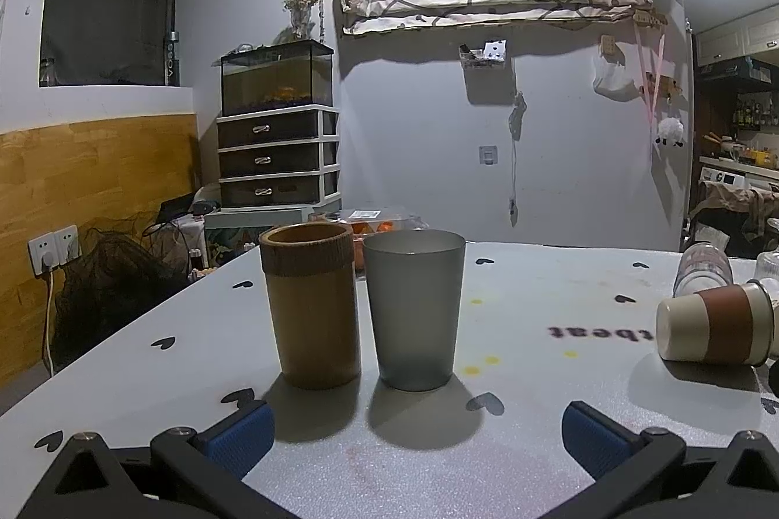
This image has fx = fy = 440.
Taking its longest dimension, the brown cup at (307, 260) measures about 13.4 centimetres.
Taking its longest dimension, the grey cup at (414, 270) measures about 12.4 centimetres.
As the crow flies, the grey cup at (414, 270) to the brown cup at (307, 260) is 7.4 centimetres.
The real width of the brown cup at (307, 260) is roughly 6.6 centimetres.
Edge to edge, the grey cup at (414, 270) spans 6.6 centimetres.
